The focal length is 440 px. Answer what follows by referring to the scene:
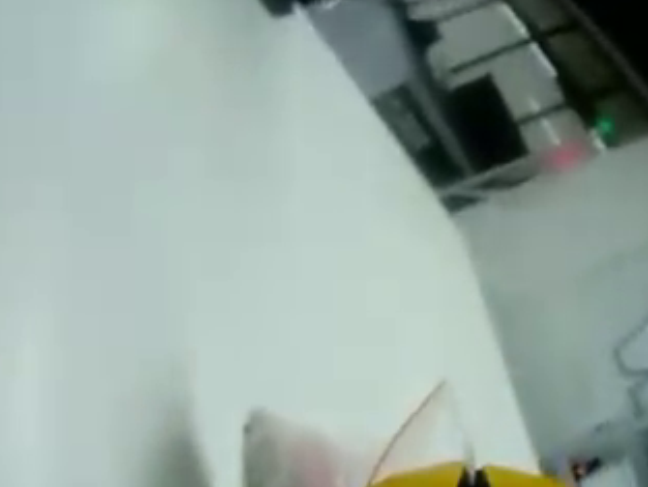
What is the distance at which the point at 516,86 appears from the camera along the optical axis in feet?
11.494

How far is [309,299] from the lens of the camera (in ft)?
1.069

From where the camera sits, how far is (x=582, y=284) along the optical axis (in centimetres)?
231.4

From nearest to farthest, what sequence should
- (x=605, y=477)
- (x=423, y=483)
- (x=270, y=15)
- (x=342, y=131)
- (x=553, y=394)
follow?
(x=423, y=483)
(x=270, y=15)
(x=342, y=131)
(x=605, y=477)
(x=553, y=394)

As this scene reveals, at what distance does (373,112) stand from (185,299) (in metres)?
0.608

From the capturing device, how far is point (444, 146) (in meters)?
2.455

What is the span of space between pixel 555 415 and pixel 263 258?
2498mm

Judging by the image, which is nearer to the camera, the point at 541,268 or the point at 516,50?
the point at 541,268

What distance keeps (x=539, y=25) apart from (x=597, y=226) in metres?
2.507

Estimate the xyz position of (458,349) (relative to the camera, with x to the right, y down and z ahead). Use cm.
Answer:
(20.1, 16.2, 63.4)

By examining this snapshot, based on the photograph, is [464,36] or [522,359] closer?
[522,359]

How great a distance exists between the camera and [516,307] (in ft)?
8.090

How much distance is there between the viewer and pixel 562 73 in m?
3.314

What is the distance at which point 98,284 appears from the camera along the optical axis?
174 mm

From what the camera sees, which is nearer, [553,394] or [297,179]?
[297,179]

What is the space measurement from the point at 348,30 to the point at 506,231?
60.75 inches

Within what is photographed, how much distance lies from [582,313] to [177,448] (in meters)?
2.650

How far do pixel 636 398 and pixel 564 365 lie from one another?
499 millimetres

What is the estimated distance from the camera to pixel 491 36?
3810 mm

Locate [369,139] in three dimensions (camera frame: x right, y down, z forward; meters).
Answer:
(0.065, -0.158, 0.662)

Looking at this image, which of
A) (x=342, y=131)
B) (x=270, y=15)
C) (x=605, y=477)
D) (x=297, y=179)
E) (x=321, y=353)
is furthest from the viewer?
(x=605, y=477)

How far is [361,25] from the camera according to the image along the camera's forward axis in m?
2.192

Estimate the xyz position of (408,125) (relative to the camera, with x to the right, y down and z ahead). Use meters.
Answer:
(0.442, -0.649, 2.323)
